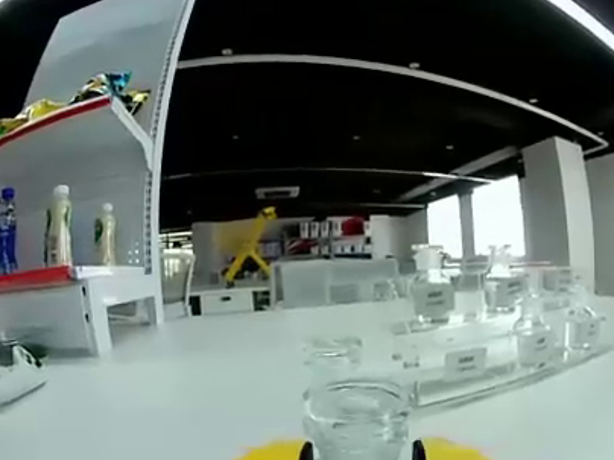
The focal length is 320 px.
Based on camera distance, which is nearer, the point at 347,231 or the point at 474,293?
the point at 474,293

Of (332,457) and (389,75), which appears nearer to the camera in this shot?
(332,457)

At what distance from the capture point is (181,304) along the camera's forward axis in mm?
1897

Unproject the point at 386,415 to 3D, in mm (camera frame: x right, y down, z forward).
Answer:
(24, 59, 88)

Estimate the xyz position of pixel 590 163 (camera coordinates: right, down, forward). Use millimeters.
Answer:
(4677, -1430, 3829)

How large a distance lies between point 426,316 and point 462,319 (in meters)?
0.041

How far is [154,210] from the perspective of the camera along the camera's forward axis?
0.876m

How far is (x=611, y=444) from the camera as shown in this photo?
0.354 ft

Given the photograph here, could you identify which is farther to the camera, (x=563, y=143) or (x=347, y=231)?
(x=347, y=231)

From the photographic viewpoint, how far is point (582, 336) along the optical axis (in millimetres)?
287

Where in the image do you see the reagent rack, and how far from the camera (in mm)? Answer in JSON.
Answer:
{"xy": [497, 348], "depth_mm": 271}

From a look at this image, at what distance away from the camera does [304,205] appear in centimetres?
596.5

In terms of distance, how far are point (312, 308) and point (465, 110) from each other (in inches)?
143.39

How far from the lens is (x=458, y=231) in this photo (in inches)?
225.19

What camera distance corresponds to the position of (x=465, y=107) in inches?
136.66

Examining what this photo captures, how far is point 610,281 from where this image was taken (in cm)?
335.4

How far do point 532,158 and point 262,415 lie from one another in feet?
16.550

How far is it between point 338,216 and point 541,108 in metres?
3.852
